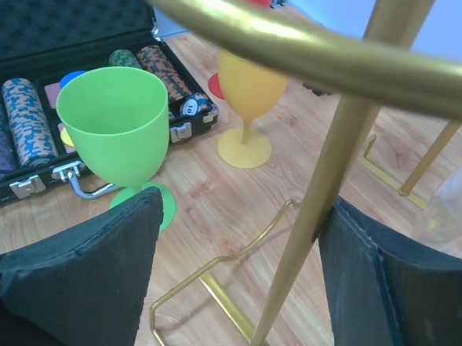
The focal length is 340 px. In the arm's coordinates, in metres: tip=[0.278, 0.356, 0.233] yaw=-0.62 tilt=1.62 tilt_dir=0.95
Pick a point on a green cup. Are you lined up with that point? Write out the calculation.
Green cup: at (111, 108)
Spot straight below the gripper: (221, 334)
Gap right in the picture: about -0.112 m
Gap up in the picture: about 0.148 m
Picture right, in the arm's axes = (cos(yaw), sin(yaw)) = (cos(-0.62), sin(-0.62)) = (0.814, -0.581)
Picture up, in the arm's axes = (-sin(yaw), cos(yaw)) = (0.581, 0.814)
Move = gap right * picture right + gap up * picture up = -0.112 * (0.814, -0.581) + 0.148 * (0.581, 0.814) = (-0.005, 0.186) m
New position = tip + move = (0.278, 0.356) + (-0.005, 0.186) = (0.273, 0.542) m
Length of the move = sqrt((-0.005)^2 + 0.186^2) = 0.186 m
Lined up (within 0.02 m)? 0.186 >= 0.02, so no
